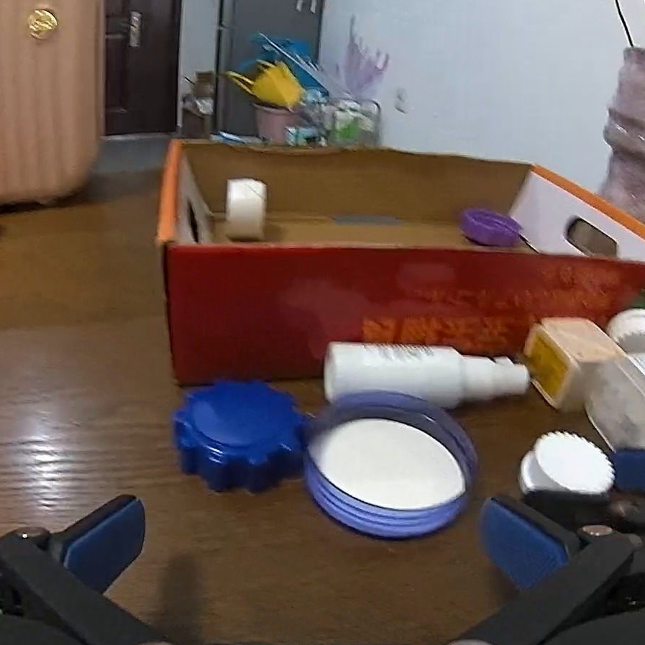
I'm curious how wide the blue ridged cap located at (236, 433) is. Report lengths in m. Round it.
Approximately 0.05 meters.
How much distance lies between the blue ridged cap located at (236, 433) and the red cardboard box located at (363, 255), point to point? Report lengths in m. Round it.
Approximately 0.09 meters.
